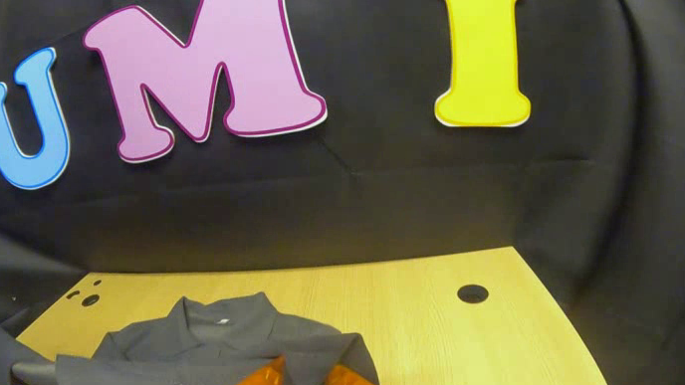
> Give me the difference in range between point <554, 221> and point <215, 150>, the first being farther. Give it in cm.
8.7
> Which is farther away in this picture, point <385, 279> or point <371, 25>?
point <385, 279>
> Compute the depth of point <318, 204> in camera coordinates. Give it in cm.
55.0
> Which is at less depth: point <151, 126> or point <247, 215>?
point <151, 126>
